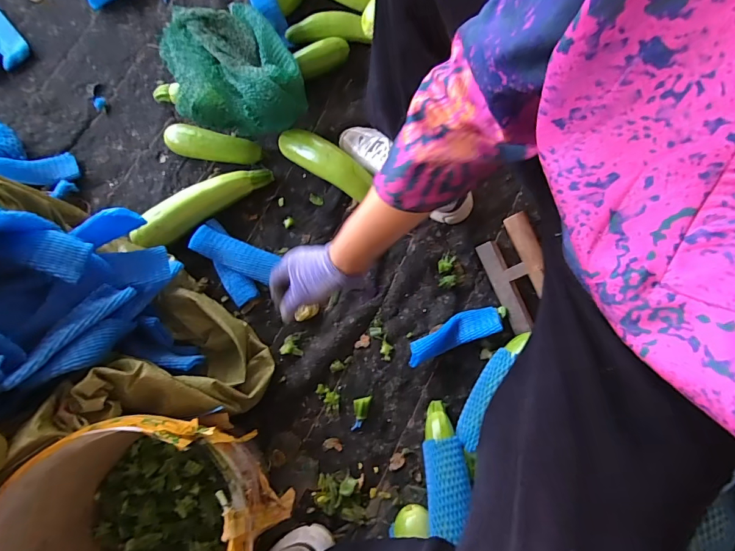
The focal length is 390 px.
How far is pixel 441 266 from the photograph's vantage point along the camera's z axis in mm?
682

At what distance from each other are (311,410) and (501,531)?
0.38m

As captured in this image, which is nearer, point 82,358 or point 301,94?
point 82,358

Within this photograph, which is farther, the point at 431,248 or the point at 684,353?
the point at 431,248

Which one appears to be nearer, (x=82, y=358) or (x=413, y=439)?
(x=82, y=358)

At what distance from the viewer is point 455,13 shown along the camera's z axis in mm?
451

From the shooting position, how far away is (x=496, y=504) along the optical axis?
1.122 feet

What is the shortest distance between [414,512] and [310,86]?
74.7 centimetres

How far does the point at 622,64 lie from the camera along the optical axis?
18.8 cm

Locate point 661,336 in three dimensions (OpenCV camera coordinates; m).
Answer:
(0.177, 0.037, 0.237)

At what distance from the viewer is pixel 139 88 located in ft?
2.52

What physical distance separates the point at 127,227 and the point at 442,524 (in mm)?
586

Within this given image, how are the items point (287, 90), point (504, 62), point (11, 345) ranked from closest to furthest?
point (504, 62) < point (11, 345) < point (287, 90)

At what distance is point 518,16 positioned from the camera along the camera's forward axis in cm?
23.6

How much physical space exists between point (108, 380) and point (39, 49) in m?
0.75

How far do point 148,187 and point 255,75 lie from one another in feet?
0.97

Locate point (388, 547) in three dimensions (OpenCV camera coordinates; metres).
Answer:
(0.024, 0.320, 0.462)

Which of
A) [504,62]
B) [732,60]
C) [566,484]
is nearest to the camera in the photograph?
[732,60]

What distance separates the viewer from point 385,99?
21.59 inches

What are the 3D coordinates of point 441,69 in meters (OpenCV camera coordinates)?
(0.063, -0.176, 0.335)

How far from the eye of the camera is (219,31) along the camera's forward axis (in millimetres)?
670

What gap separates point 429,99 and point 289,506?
1.737 feet

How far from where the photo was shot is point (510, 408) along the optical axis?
38.9 centimetres
